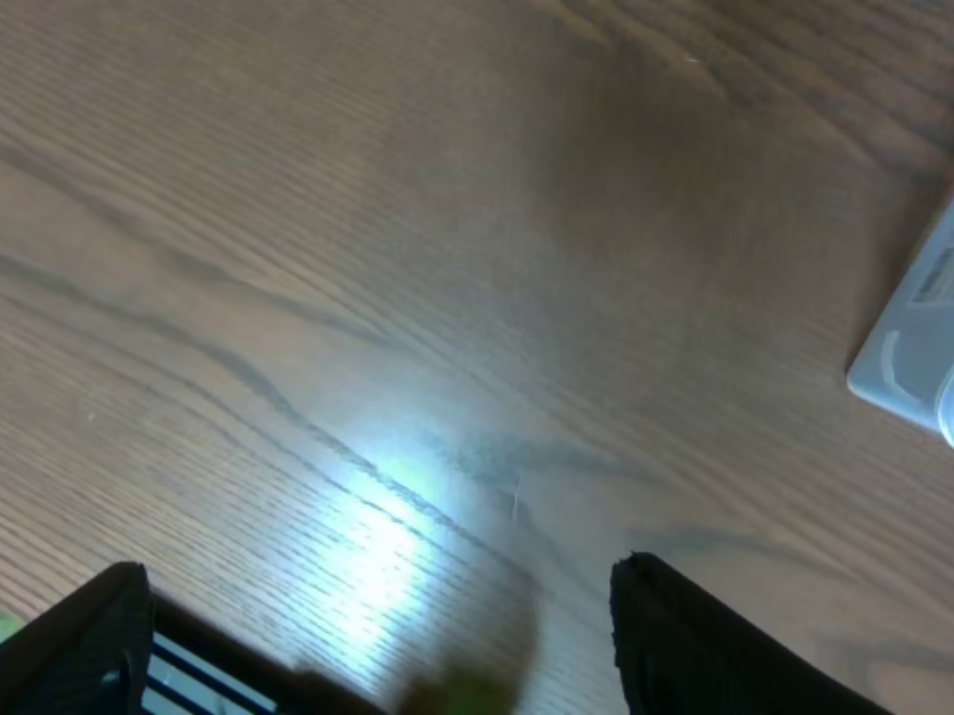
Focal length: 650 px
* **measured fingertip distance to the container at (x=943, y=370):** 23.6 centimetres
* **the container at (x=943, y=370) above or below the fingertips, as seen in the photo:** above
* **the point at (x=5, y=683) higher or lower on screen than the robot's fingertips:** lower
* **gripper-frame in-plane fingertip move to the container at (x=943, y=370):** 19.2 centimetres right / 3.2 centimetres down
